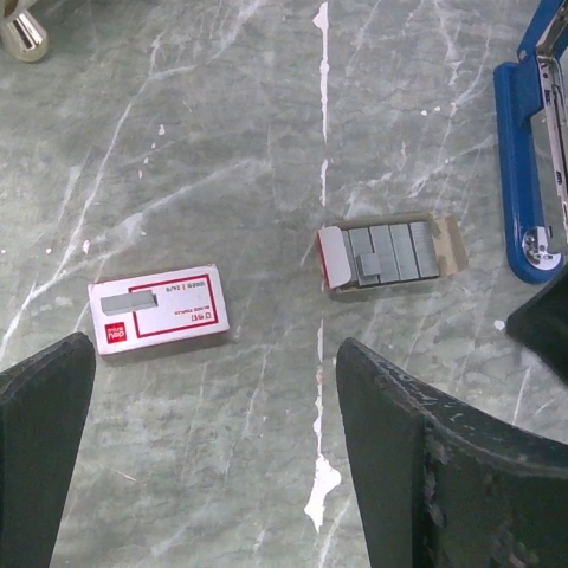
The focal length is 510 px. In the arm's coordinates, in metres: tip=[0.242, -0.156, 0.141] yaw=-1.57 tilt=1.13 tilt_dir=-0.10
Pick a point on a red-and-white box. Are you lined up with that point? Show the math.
Red-and-white box: at (157, 307)
Going straight down, the gripper lands at: (171, 374)
Error right in the image ≈ -0.010 m
Error up in the image ≈ 0.033 m
Image right, in the arm's axes = (cos(yaw), sin(yaw)) = (cos(-1.57), sin(-1.57)) = (0.001, -1.000)
Image up, in the arm's axes = (-sin(yaw), cos(yaw)) = (1.000, 0.001)
Move = error right × image right + error up × image up = -0.010 × (0.001, -1.000) + 0.033 × (1.000, 0.001) = (0.033, 0.010) m
New position = tip + move = (0.242, -0.156) + (0.033, 0.010) = (0.275, -0.146) m
Distance to move = √(0.033² + 0.010²) = 0.034 m
Lined up (within 0.02 m)? 0.034 ≥ 0.02, so no
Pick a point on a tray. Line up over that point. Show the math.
Tray: at (388, 252)
Going straight down, the gripper lands at: (171, 374)
Error right in the image ≈ 0.126 m
Error up in the image ≈ 0.075 m
Image right, in the arm's axes = (cos(yaw), sin(yaw)) = (cos(-1.57), sin(-1.57)) = (0.001, -1.000)
Image up, in the arm's axes = (-sin(yaw), cos(yaw)) = (1.000, 0.001)
Move = error right × image right + error up × image up = 0.126 × (0.001, -1.000) + 0.075 × (1.000, 0.001) = (0.075, -0.126) m
New position = tip + move = (0.242, -0.156) + (0.075, -0.126) = (0.317, -0.282) m
Distance to move = √(0.075² + (-0.126)²) = 0.147 m
Lined up to begin with (within 0.02 m)? 0.147 ≥ 0.02, so no
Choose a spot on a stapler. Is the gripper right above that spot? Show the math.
Stapler: at (516, 178)
Going straight down, the gripper lands at: (171, 374)
Error right in the image ≈ 0.216 m
Error up in the image ≈ 0.130 m
Image right, in the arm's axes = (cos(yaw), sin(yaw)) = (cos(-1.57), sin(-1.57)) = (0.001, -1.000)
Image up, in the arm's axes = (-sin(yaw), cos(yaw)) = (1.000, 0.001)
Move = error right × image right + error up × image up = 0.216 × (0.001, -1.000) + 0.130 × (1.000, 0.001) = (0.130, -0.216) m
New position = tip + move = (0.242, -0.156) + (0.130, -0.216) = (0.372, -0.372) m
Distance to move = √(0.130² + (-0.216)²) = 0.252 m
Lined up (within 0.02 m)? 0.252 ≥ 0.02, so no
